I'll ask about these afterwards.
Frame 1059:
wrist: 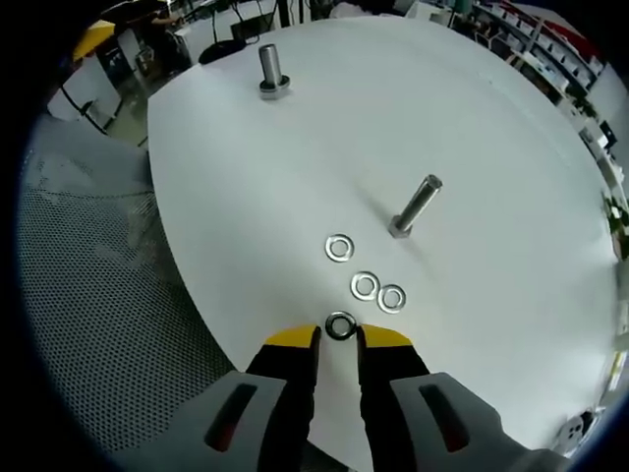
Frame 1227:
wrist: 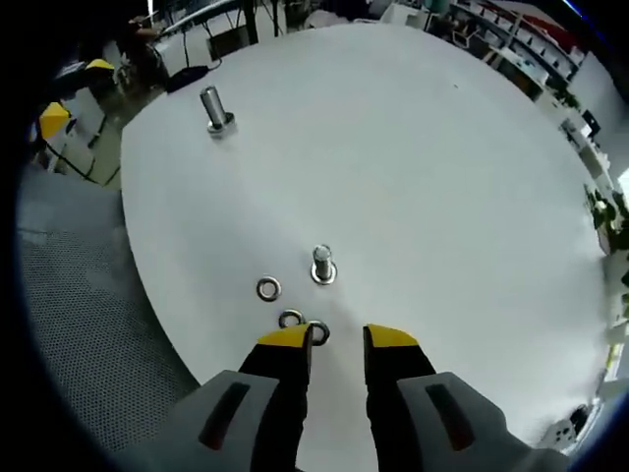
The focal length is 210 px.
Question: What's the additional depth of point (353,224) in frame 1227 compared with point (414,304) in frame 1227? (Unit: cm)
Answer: 2.4

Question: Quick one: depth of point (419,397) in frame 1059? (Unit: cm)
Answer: 4.8

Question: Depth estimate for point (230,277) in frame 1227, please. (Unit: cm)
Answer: 15.4

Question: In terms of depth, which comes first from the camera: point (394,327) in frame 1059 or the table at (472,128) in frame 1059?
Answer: point (394,327) in frame 1059

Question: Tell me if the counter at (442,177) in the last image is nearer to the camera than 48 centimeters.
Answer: yes

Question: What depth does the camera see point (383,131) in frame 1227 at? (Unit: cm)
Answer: 21.5

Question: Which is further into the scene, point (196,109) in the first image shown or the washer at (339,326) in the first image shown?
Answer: point (196,109) in the first image shown

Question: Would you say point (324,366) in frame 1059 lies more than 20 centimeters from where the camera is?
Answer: no

